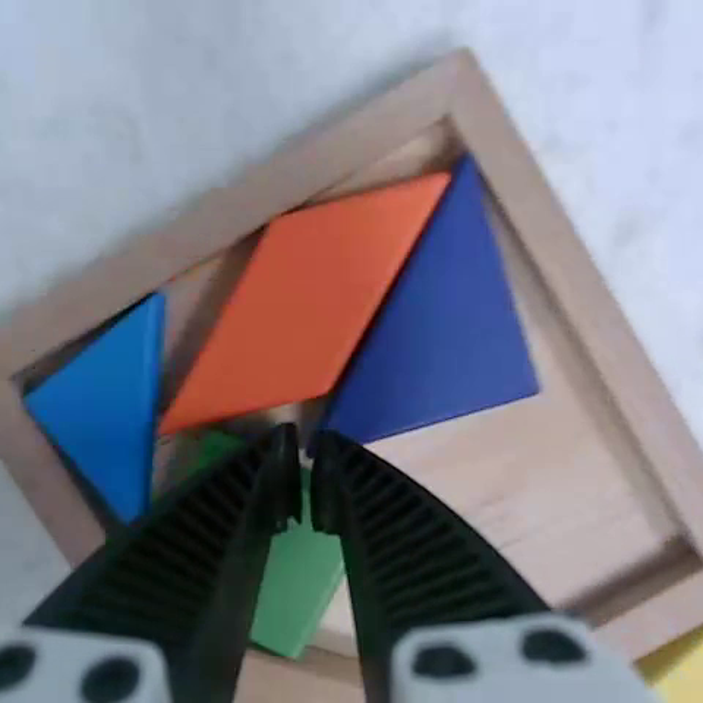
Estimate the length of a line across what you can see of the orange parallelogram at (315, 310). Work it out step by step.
Actual size: about 2.6 cm
Opposite edges: (245, 270), (362, 337)
Apparent size = sqrt((362 - 245)^2 + (337 - 270)^2) = 135 px
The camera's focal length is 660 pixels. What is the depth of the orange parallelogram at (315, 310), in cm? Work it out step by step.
Depth = focal length * actual size / apparent size = 660 * 2.6 / 135 = 12.7 cm
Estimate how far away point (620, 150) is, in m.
0.129
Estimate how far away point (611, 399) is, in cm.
13.2
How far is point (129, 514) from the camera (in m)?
0.135
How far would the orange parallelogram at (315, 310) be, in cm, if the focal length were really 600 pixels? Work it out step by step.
Depth = focal length * actual size / apparent size = 600 * 2.6 / 135 = 11.6 cm
